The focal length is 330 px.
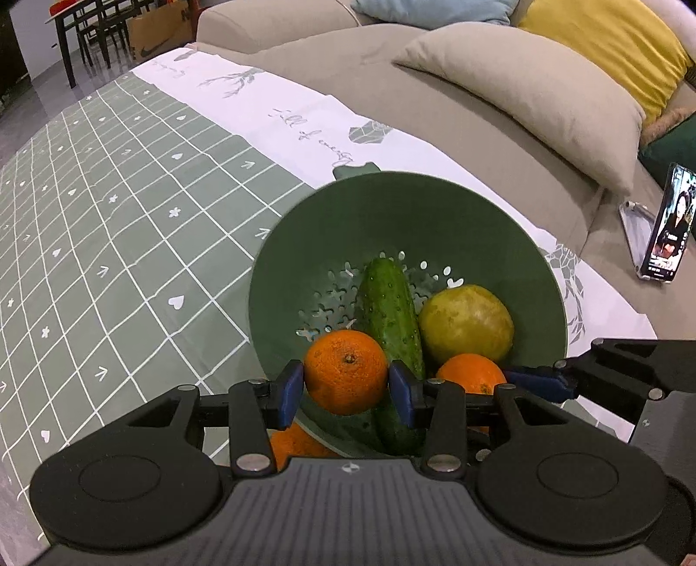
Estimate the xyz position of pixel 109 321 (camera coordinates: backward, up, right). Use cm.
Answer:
(-23.7, -2.8, -21.9)

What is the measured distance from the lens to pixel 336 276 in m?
0.260

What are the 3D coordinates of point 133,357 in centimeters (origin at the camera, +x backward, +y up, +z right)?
(-22.5, -5.5, -18.1)

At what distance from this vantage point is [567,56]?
1.320ft

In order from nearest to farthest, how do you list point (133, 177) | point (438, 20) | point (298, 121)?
point (133, 177), point (298, 121), point (438, 20)

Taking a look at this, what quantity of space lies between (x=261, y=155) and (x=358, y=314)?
233mm

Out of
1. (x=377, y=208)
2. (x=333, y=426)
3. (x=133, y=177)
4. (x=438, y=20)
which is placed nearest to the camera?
(x=333, y=426)

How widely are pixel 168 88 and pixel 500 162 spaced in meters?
0.578

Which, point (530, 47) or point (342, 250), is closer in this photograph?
point (342, 250)

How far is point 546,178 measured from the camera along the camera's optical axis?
371 millimetres

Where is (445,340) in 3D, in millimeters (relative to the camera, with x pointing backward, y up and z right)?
(-199, -31, 61)

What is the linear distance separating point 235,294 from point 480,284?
20.1 centimetres

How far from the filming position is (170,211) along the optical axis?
299 millimetres

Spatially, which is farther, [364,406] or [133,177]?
[133,177]

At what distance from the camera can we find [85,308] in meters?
0.241

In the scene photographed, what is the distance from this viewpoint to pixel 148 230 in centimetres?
28.6

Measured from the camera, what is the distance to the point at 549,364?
17.0 cm

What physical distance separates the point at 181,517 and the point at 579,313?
35.0 cm

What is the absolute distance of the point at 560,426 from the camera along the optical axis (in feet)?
0.209

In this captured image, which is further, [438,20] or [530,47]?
[438,20]

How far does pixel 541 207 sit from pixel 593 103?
9.51 inches

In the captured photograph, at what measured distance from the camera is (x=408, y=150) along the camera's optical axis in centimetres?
36.2

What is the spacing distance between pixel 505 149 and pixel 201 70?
1.870 ft
